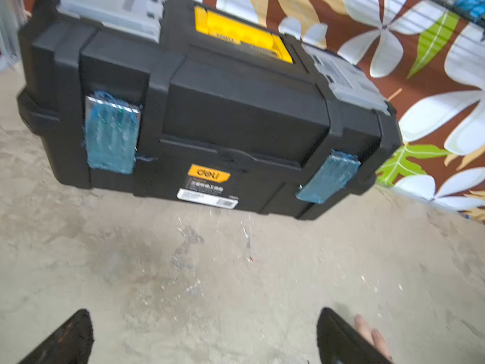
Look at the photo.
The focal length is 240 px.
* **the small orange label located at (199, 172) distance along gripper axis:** 19.9 centimeters
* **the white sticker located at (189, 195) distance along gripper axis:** 22.1 centimeters
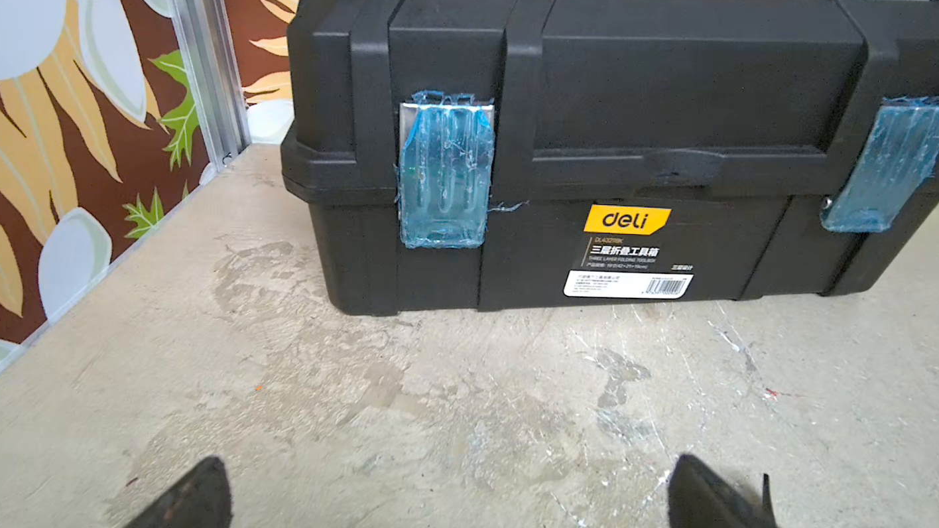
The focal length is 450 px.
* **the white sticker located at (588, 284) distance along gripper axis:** 18.2 centimeters
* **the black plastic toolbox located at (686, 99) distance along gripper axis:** 16.8 centimeters
